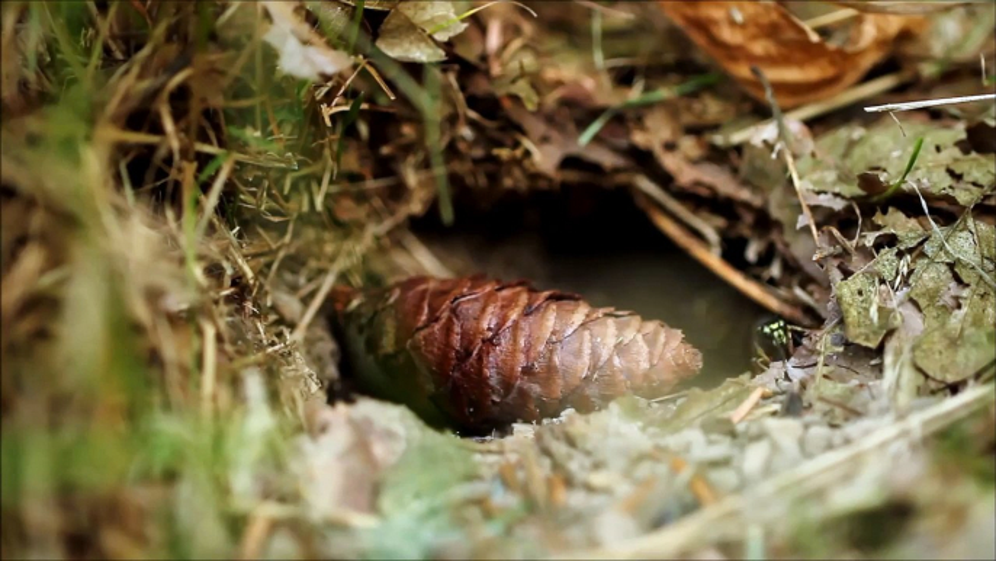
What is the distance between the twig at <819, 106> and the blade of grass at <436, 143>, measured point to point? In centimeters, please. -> 10 centimeters
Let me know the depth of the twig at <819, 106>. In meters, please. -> 0.30 meters
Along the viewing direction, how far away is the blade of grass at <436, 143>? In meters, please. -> 0.29 meters
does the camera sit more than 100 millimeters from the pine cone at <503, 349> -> yes
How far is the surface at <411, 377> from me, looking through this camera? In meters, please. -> 0.26 meters
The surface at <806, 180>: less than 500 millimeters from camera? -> yes
